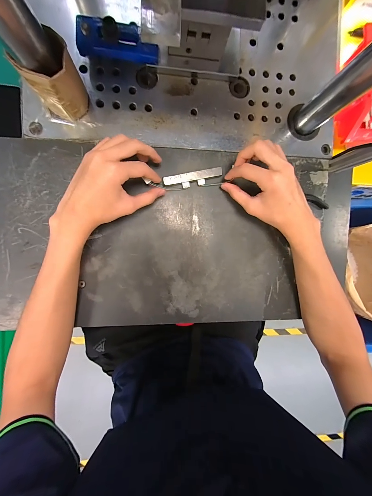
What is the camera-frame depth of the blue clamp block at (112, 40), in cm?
28.9
